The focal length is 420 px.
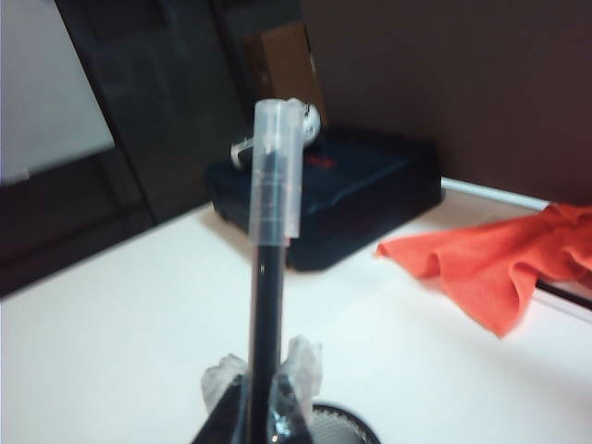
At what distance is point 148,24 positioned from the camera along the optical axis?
242.5 centimetres

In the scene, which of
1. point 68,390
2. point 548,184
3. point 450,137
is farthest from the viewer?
point 450,137

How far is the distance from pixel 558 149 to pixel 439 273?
195mm

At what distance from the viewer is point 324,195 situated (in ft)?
1.81

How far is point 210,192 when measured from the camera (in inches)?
30.81

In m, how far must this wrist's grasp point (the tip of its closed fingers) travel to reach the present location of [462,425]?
0.29

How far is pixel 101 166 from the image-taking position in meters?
2.40

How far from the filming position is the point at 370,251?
0.57 metres

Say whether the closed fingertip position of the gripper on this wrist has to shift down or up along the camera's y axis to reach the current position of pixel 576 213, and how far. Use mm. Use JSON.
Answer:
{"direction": "up", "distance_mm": 45}

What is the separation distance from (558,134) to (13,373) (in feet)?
2.37

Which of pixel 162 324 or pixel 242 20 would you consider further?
pixel 242 20

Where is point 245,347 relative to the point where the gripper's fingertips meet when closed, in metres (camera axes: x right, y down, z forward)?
(-0.053, 0.103, 0.371)

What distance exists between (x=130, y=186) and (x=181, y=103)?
607 millimetres

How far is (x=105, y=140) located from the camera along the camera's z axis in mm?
2218

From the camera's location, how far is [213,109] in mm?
2789

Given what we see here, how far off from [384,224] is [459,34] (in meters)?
0.26

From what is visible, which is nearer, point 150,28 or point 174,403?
point 174,403

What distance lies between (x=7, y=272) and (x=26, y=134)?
2.442 feet

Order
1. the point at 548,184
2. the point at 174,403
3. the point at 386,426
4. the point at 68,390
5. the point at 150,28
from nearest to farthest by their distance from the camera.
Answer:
the point at 386,426 → the point at 174,403 → the point at 68,390 → the point at 548,184 → the point at 150,28

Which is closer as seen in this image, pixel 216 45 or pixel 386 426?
pixel 386 426

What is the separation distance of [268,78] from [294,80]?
0.555ft

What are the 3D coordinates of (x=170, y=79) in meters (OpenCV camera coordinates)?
(-0.794, -0.861, 2.568)

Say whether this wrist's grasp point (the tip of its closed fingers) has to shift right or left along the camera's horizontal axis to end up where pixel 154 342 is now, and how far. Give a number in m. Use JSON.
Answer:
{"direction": "left", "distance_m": 0.172}

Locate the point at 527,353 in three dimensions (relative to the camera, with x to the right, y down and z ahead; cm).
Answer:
(19.6, 11.5, 36.5)

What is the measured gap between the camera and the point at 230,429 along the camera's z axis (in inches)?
3.02

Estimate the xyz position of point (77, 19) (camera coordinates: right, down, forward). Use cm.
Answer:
(-115.7, -103.7, 217.8)

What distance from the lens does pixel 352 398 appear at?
14.62 inches
